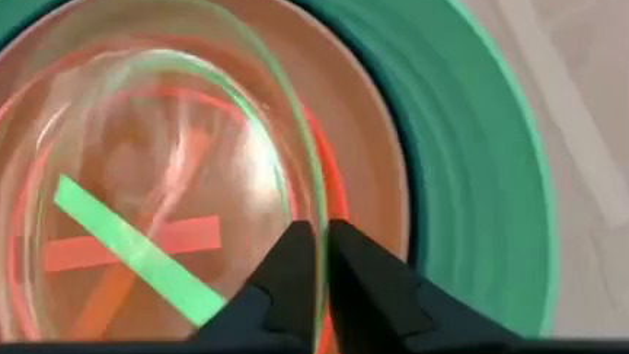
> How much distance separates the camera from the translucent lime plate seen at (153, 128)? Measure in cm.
16.7
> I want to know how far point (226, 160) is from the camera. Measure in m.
0.162
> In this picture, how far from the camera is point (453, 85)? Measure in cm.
16.8
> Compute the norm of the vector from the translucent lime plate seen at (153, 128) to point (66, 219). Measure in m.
0.047
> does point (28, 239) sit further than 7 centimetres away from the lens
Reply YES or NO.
YES
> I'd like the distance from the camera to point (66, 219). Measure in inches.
6.6
